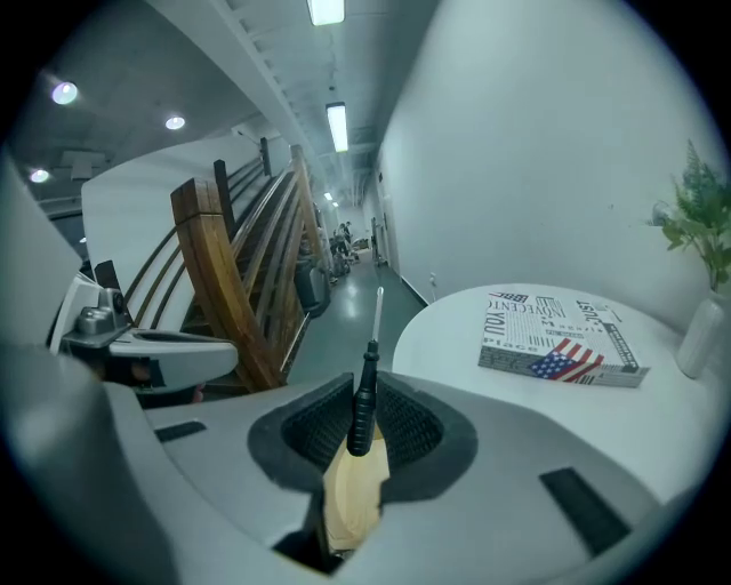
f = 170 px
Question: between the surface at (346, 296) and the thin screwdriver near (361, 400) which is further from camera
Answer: surface at (346, 296)

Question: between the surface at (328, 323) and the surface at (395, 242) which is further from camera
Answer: surface at (395, 242)

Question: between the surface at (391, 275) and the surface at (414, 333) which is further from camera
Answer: surface at (391, 275)

